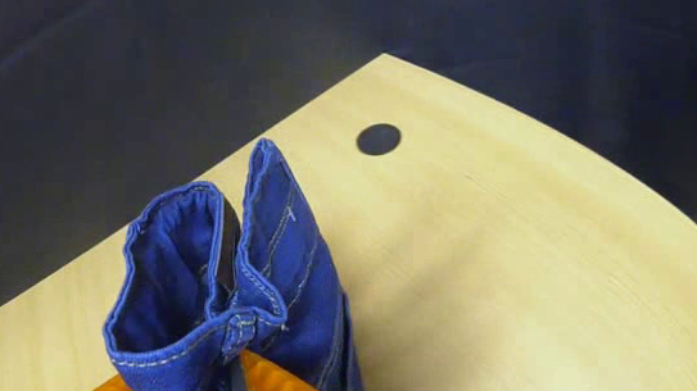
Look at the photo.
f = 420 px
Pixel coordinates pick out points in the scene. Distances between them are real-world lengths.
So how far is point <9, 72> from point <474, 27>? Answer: 657 millimetres
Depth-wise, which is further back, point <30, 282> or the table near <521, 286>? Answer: Point <30, 282>
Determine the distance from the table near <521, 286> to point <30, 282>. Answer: 621 millimetres
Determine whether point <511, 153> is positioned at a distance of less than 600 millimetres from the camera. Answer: Yep
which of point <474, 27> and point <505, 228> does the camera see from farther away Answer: Point <474, 27>
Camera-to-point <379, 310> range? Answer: 351 millimetres
